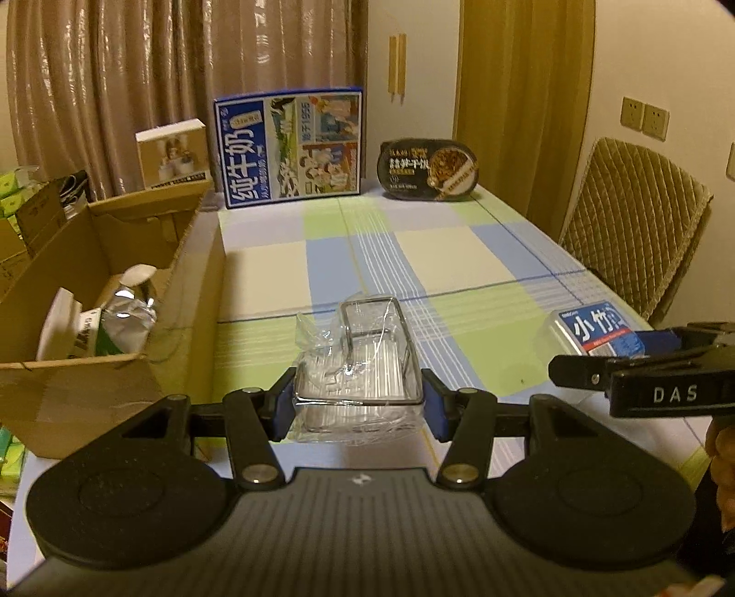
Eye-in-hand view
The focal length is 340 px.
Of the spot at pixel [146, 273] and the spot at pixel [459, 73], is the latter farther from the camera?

Yes

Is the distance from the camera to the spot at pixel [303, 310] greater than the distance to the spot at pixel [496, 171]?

No

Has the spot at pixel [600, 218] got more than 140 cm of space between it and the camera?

No

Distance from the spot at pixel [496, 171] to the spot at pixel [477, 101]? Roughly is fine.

21 cm

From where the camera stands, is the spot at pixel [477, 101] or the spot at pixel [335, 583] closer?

The spot at pixel [335, 583]

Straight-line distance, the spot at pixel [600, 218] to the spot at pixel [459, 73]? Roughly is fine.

58 cm

